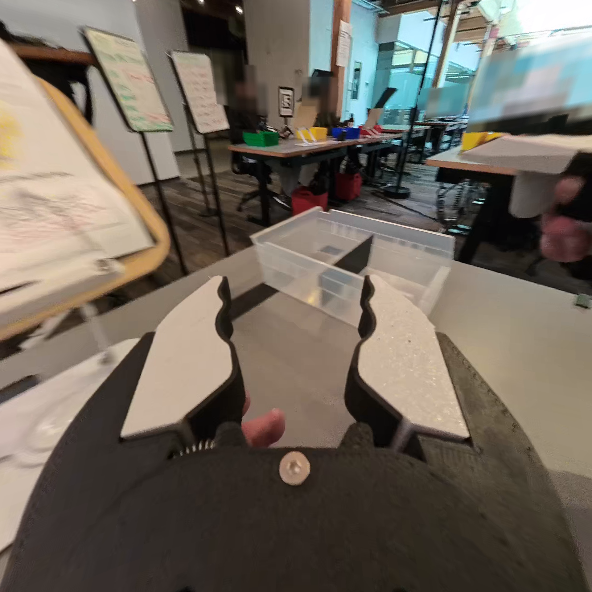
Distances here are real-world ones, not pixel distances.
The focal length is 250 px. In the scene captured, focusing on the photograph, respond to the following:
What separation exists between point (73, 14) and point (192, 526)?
4.889 m

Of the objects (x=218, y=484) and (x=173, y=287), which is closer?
(x=218, y=484)

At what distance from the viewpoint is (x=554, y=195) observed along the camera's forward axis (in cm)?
18.9

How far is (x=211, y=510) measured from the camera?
0.143ft

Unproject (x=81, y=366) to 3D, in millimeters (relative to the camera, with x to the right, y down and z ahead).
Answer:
(-292, 96, 338)

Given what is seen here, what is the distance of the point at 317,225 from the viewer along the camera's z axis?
572 mm

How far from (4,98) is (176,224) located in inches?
110.69

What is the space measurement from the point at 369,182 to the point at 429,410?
176.16 inches

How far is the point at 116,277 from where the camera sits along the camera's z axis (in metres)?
0.226

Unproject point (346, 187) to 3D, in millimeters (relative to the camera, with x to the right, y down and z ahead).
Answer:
(661, -1408, 3235)

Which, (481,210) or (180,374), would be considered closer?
(180,374)

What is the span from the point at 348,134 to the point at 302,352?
3289 millimetres

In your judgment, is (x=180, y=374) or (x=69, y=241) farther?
(x=69, y=241)

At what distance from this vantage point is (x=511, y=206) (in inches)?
8.04

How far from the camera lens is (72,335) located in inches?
15.39

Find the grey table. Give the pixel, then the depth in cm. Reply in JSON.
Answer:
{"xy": [499, 346], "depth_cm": 36.4}

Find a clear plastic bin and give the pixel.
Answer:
[307, 253]

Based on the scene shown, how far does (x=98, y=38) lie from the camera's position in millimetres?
927

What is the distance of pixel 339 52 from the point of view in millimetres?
3458
